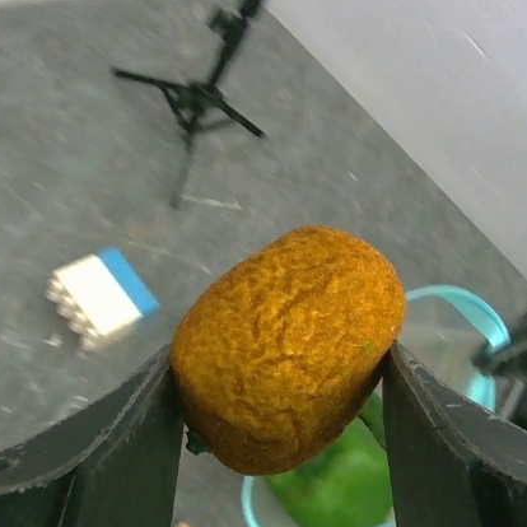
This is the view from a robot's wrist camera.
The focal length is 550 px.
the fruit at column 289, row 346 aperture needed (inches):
2.4
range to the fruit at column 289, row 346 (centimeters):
11.7
